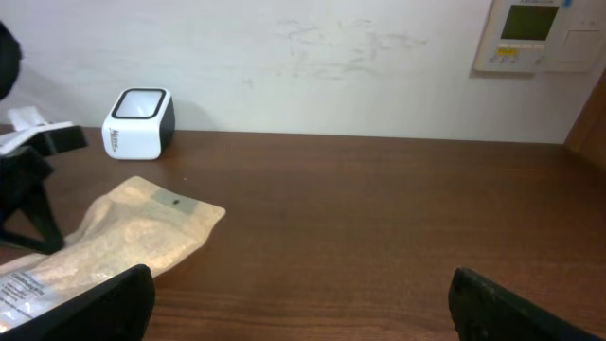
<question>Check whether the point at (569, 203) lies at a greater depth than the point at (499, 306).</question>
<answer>Yes.</answer>
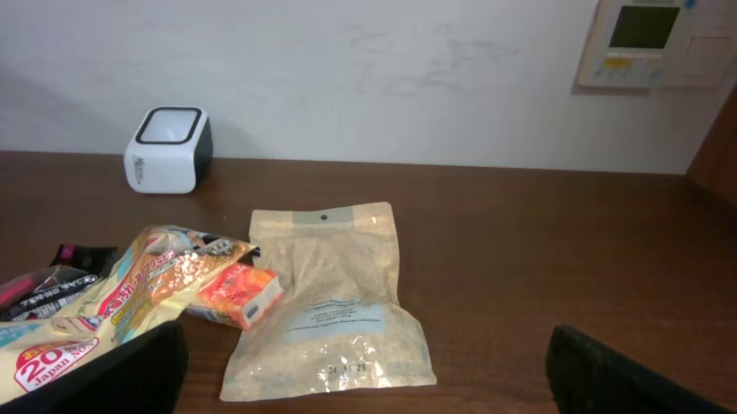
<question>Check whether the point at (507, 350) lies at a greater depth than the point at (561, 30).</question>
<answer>No.</answer>
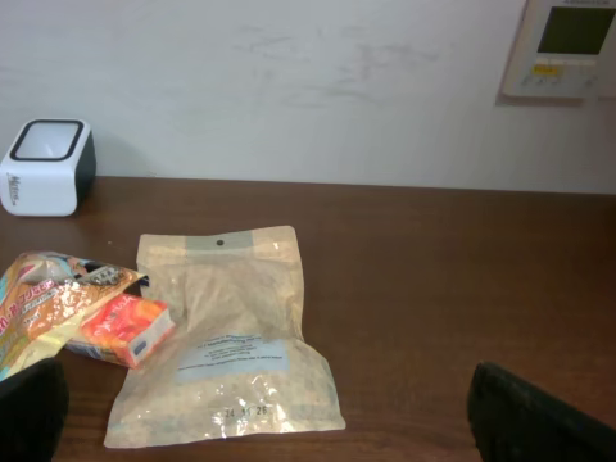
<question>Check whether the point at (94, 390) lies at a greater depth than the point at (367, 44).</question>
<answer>No.</answer>
